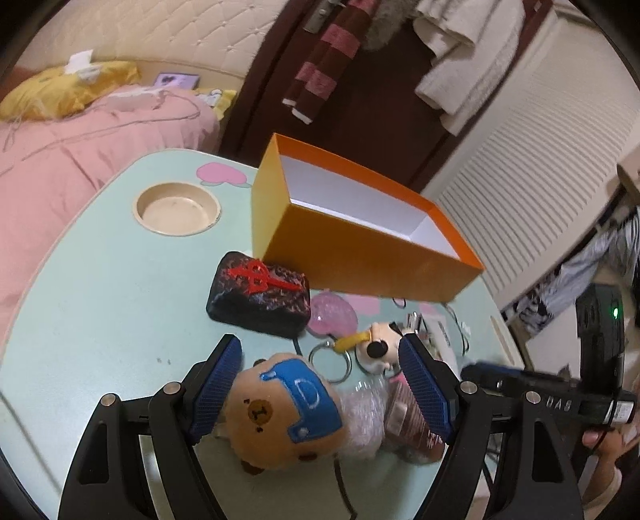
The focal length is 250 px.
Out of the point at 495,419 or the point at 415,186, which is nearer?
the point at 495,419

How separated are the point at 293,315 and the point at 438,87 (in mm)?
851

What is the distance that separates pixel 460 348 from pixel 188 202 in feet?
1.05

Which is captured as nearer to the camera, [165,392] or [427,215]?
[165,392]

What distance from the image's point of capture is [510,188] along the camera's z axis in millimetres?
581

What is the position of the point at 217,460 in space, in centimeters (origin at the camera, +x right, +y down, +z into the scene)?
(-4.9, 9.0, 8.4)

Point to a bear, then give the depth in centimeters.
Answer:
(280, 416), 8.3 centimeters

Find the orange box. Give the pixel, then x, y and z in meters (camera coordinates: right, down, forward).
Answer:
(360, 256), at (0.029, -0.010, 0.171)

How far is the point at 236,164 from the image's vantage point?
26.4 centimetres

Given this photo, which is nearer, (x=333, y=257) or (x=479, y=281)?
(x=333, y=257)

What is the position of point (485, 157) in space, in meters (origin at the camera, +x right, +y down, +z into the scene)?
(0.614, -0.424, 0.685)

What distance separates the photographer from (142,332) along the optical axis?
10.6 cm

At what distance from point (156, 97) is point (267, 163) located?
0.51 meters

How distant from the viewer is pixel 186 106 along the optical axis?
0.45 meters

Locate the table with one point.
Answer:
(100, 300)

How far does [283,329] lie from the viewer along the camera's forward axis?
143 millimetres

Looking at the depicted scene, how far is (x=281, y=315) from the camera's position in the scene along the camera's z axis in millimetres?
135

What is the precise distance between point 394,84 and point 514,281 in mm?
715

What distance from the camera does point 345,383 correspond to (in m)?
0.15

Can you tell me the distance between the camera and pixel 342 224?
0.478 ft
